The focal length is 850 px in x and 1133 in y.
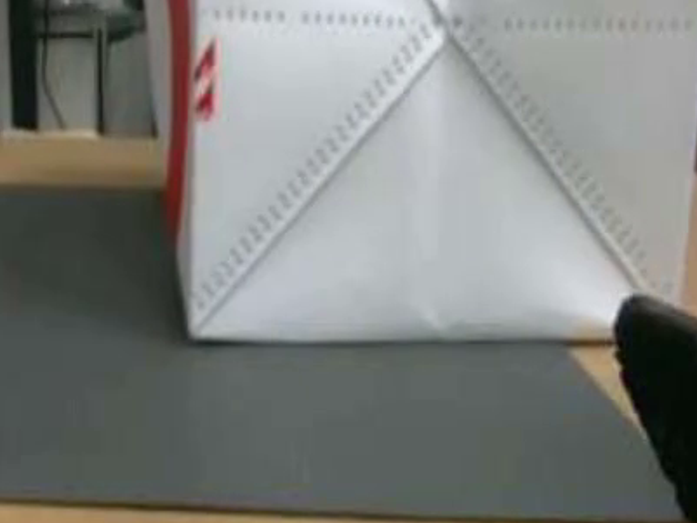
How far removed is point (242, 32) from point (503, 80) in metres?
0.10

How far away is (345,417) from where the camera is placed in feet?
0.92

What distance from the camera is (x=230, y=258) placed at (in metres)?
0.33

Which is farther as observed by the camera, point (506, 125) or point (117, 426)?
point (506, 125)

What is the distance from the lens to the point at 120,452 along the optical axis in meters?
0.24

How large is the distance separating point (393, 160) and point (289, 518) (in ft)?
0.46

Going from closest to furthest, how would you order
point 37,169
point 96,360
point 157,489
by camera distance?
point 157,489
point 96,360
point 37,169

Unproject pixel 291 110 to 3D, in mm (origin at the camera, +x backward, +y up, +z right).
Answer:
(-323, 43, -23)

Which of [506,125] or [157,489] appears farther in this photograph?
[506,125]

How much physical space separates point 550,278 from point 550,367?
32 mm

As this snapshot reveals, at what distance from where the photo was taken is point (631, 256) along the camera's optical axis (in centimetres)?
35.6

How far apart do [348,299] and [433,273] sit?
0.04m

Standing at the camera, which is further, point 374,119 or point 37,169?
point 37,169

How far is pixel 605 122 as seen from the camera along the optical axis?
34.7 cm

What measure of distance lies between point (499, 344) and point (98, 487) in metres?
0.18

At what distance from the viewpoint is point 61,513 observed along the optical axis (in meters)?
0.21

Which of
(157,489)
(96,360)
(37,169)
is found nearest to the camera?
(157,489)

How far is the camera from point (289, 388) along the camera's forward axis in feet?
0.97

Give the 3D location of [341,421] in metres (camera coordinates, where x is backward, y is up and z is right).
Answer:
(-0.277, -0.039, -0.004)

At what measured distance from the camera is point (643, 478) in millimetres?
260

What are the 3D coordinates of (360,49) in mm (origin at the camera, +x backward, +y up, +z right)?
(-327, 60, 3)

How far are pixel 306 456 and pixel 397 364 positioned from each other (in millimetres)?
79

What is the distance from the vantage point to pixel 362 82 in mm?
329
